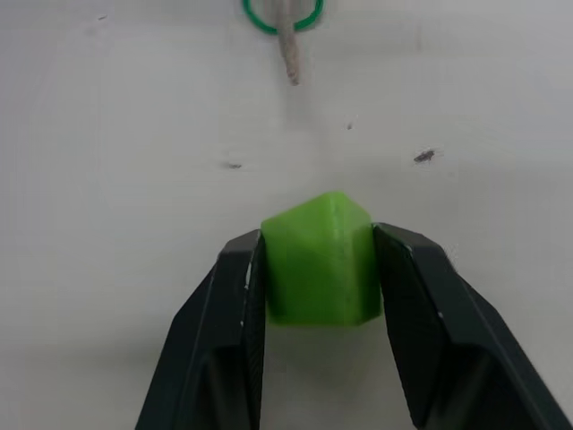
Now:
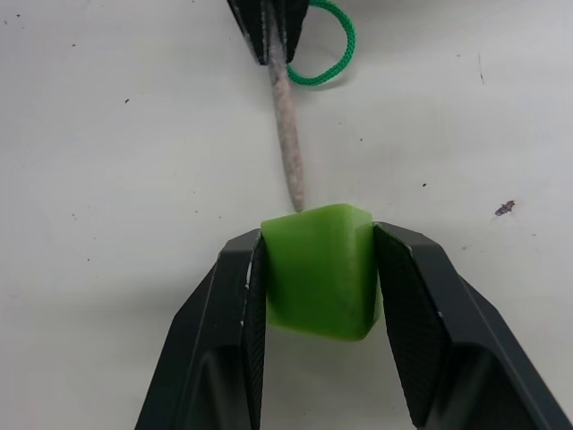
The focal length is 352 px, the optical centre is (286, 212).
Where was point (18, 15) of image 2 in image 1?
out of view
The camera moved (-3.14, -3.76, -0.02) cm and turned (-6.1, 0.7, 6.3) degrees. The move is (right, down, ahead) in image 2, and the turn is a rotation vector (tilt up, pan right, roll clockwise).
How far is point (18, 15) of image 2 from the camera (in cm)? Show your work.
In image 1: out of view, so can't triangulate
Estimated depth ~ 12.3 cm
